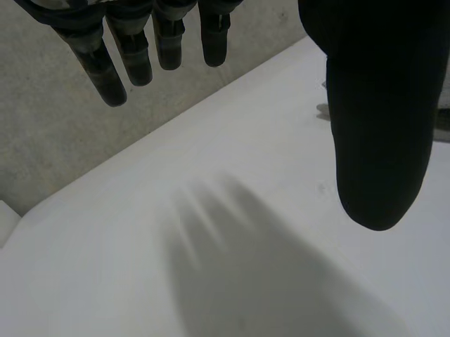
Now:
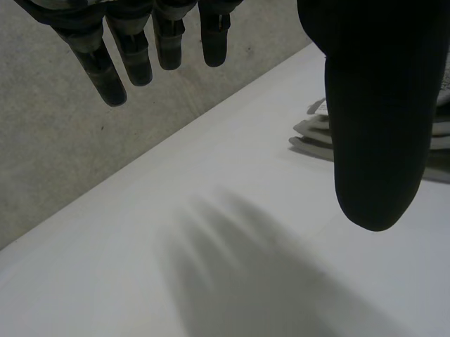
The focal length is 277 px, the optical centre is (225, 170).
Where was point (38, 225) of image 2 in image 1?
[70, 182]
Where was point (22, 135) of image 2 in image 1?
[56, 94]
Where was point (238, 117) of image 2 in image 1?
[271, 84]
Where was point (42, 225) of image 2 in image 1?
[74, 183]
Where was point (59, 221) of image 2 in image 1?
[91, 179]
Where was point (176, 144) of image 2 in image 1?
[205, 110]
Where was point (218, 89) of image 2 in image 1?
[248, 56]
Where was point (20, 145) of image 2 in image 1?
[55, 104]
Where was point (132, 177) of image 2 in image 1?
[161, 141]
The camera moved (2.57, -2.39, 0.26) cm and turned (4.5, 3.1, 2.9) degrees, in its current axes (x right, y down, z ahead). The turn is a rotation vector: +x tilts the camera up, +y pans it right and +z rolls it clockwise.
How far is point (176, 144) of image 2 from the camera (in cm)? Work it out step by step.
Match in image 1: (205, 110)
Lens distortion: small
Without the rotation = (205, 110) rotated by (-4.5, -3.1, -2.9) degrees = (188, 134)
Disparity in x = 188 - 176 = 12 px
Pixels from centre = 188 - 225 = -37 px
Depth = (focal length * move right - pixels from centre * move ahead) / disparity = (277 * 2.57 - (-37) * 0.26) / 12 = (711.89 - (-9.62)) / 12 = 721.51 / 12 = 60.1 cm
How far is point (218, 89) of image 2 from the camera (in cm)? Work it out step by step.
Match in image 1: (248, 56)
Lens distortion: small
Without the rotation = (248, 56) rotated by (-4.5, -3.1, -2.9) degrees = (227, 80)
Disparity in x = 227 - 218 = 9 px, too small to triangulate
Depth ≈ 71.0 cm
